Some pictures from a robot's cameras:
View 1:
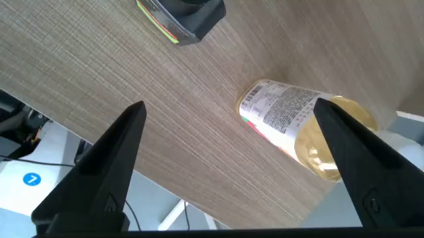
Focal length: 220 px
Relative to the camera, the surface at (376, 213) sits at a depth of three inches.
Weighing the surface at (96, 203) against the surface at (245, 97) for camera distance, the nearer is the surface at (96, 203).
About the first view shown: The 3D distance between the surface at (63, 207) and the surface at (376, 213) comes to four inches.
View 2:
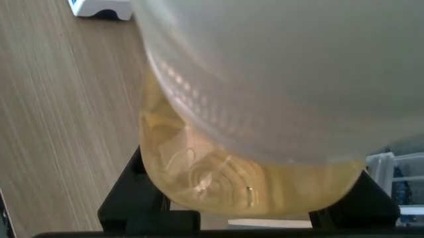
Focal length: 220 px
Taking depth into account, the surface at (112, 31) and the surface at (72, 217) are thirteen inches apart.
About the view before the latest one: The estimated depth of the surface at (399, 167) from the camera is three inches.
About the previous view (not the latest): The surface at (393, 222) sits three inches from the camera.
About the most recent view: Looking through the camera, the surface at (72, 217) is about eleven inches away.
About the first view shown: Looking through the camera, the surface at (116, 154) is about three inches away.
